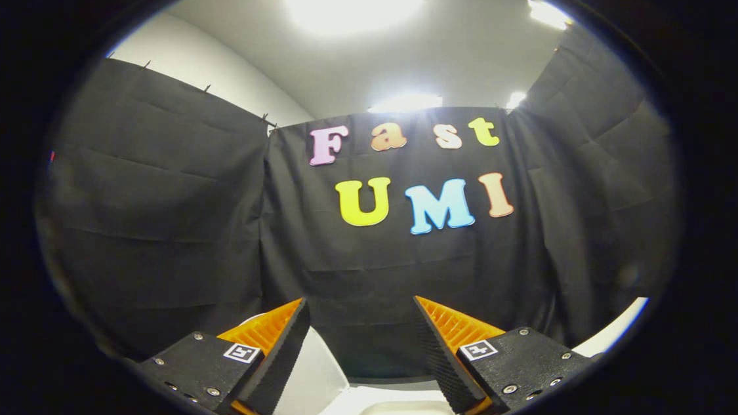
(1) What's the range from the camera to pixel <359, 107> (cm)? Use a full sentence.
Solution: Along the camera's viewing axis, pixel <359, 107> is 280 cm out.
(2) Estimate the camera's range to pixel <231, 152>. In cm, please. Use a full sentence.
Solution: The camera sees pixel <231, 152> at a depth of 106 cm.
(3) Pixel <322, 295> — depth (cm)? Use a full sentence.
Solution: The distance from the camera to pixel <322, 295> is 106 cm.
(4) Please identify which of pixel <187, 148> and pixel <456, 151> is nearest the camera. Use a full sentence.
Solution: The nearer to the camera, of pixel <187, 148> and pixel <456, 151>, is pixel <187, 148>.
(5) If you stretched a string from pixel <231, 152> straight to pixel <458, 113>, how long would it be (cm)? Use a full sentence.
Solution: Pixel <458, 113> lies at a distance from pixel <231, 152> of about 158 cm.
